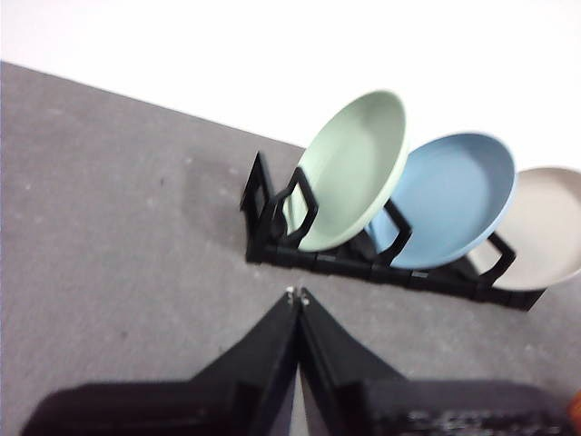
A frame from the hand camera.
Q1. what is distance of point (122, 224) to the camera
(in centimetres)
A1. 41.3

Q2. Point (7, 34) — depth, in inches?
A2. 25.5

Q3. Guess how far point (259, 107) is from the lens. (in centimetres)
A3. 77.2

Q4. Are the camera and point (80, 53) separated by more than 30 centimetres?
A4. Yes.

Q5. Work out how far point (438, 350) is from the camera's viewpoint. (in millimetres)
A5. 424

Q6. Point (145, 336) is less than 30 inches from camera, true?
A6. Yes.

